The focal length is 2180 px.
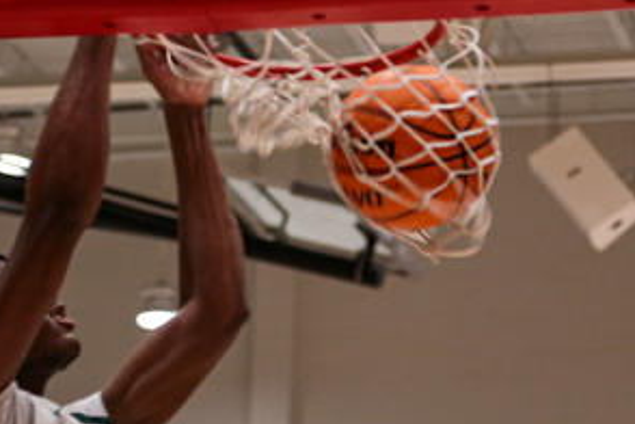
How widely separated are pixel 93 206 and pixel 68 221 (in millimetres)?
69

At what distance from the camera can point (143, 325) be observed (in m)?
15.1

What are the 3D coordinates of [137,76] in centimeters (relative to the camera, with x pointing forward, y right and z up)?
(1424, -117, 88)

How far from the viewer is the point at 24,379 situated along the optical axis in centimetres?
394

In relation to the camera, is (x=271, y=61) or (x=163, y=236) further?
(x=163, y=236)

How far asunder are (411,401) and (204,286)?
40.7 ft

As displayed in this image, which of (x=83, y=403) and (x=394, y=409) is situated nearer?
(x=83, y=403)

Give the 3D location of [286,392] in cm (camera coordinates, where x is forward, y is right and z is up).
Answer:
(1648, -24, -136)

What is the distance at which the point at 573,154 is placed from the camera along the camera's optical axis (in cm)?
1361

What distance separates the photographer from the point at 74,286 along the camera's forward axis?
677 inches

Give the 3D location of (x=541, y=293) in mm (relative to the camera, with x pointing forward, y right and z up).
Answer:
(16234, 1663, -602)

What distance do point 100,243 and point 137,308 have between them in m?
0.64

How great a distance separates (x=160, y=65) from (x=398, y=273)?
11.4 m

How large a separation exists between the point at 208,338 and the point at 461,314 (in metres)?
12.4

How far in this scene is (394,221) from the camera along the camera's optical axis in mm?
4310

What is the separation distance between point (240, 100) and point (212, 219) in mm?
594

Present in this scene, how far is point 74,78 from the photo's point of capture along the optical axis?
362cm

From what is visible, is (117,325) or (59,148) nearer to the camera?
(59,148)

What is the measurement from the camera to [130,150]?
17.4 metres

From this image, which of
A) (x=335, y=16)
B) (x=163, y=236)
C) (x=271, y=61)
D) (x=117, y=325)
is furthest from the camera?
(x=117, y=325)

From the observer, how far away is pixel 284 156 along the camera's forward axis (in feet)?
55.4

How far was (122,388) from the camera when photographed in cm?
399

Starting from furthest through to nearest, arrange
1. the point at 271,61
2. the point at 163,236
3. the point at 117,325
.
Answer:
the point at 117,325 > the point at 163,236 > the point at 271,61
